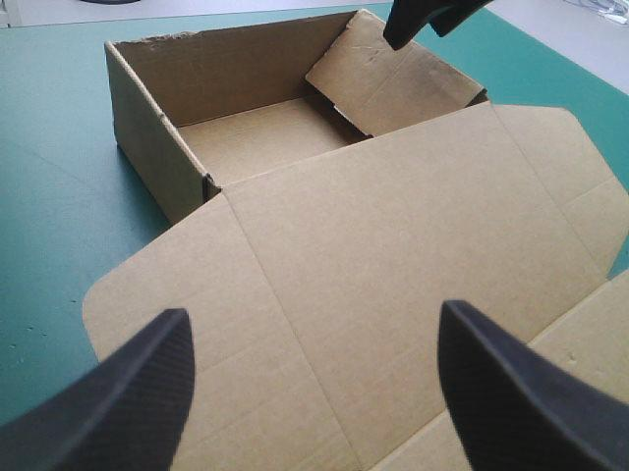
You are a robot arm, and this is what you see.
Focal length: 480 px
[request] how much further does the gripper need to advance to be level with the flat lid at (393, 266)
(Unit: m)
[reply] Close to 0.184 meters.
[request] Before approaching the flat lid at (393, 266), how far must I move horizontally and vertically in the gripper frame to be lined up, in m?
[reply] Shift 0.054 meters right and 0.075 meters down.
